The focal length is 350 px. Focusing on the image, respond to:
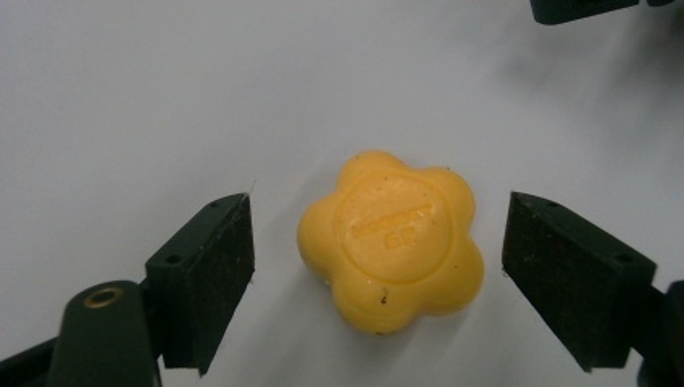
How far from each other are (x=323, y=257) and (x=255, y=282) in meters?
0.044

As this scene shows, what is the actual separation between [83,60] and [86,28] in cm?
2.6

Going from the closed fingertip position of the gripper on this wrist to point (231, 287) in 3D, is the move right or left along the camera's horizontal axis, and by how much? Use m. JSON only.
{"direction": "left", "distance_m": 0.036}

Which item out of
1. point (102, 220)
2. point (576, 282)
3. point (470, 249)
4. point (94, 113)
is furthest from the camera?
point (94, 113)

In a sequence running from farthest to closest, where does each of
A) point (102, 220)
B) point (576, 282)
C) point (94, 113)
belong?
1. point (94, 113)
2. point (102, 220)
3. point (576, 282)

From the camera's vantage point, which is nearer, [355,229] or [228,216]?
[228,216]

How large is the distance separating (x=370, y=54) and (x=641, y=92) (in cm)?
13.7

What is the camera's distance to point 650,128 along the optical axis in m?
0.165

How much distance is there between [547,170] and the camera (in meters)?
0.158

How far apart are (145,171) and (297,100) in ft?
0.264

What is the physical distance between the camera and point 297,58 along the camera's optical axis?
19.0cm

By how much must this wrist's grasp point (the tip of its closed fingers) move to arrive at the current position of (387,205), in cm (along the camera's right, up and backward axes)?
(0.6, 0.4, -0.4)

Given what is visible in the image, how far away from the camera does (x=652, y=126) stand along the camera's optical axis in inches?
6.50

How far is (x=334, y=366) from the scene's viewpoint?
129 mm

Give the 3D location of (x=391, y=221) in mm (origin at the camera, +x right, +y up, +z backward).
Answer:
(16, -9, -115)

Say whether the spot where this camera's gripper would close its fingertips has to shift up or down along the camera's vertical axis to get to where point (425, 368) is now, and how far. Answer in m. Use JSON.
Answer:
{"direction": "down", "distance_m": 0.057}

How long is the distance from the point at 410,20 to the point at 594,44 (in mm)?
99

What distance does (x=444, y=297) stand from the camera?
0.355 ft

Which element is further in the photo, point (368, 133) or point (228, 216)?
point (368, 133)

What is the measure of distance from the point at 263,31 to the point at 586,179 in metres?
0.182

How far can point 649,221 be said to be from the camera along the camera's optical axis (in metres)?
0.147

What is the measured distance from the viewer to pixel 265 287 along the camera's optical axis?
0.142 m

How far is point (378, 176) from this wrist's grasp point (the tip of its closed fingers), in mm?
16

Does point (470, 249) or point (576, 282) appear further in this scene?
point (470, 249)

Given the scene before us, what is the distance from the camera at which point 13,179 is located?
16.6 cm

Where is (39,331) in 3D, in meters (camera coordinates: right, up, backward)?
(-0.120, -0.055, -0.138)

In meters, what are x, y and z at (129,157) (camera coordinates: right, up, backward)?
(-0.103, 0.018, -0.169)
